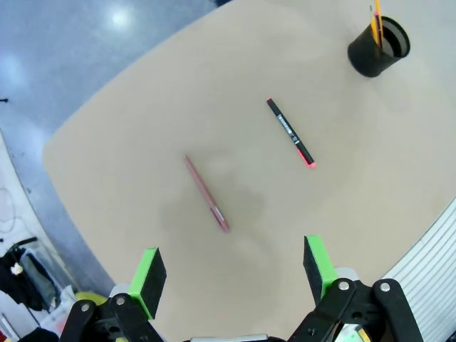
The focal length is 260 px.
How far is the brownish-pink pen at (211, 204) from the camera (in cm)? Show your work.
Real size: about 14.1 cm
Opposite edges: (184, 156), (227, 231)
Apparent size = sqrt((227 - 184)^2 + (231 - 156)^2) = 86 px
Depth = focal length * real size / apparent size = 260 * 14.1 / 86 = 42.6 cm
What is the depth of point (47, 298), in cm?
122.4
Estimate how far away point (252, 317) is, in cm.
42.2
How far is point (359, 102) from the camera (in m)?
0.42
